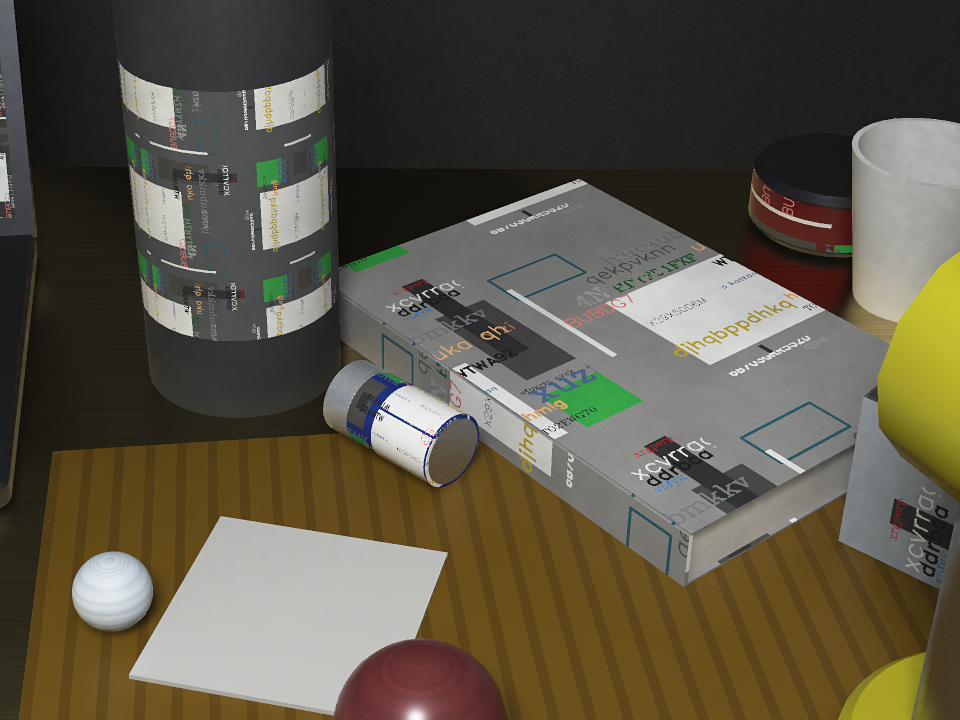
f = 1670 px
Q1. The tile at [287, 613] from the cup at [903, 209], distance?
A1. Approx. 35.0 centimetres.

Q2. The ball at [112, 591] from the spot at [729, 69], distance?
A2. Approx. 63.3 centimetres.

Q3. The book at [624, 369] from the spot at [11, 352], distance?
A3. Approx. 27.7 centimetres.

